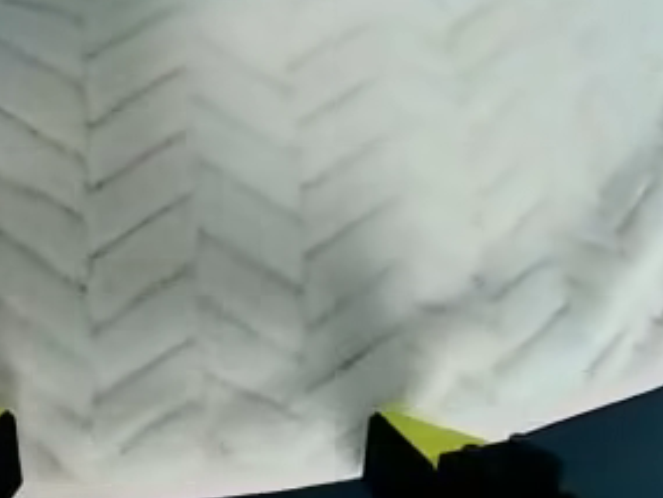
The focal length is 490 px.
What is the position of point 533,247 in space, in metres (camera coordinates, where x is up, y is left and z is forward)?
(0.000, -0.060, 0.135)

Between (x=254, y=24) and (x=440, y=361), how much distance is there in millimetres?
100

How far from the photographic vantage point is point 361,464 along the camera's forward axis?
0.387 feet

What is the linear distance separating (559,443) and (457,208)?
3.25 inches

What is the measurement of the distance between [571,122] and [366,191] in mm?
80

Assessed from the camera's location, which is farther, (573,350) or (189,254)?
(573,350)

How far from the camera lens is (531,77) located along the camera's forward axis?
0.14m

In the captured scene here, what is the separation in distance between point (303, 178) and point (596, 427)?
0.13 metres

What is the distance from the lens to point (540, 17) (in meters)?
0.15

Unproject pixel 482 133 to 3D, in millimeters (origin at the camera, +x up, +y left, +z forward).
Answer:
(32, -45, 134)

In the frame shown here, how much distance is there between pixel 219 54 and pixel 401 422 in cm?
9.9

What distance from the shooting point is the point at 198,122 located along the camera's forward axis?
0.375ft

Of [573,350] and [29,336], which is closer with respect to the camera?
[29,336]

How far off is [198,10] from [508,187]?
9.8 centimetres

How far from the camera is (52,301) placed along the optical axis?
10.2 cm

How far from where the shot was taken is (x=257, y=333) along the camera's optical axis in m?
0.11

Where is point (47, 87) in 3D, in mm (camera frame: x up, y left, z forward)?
(42, 70, 105)

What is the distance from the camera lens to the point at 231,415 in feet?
0.36

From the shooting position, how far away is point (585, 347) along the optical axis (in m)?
0.14

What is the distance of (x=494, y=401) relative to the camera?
0.418 feet

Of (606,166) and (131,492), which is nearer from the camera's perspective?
(131,492)
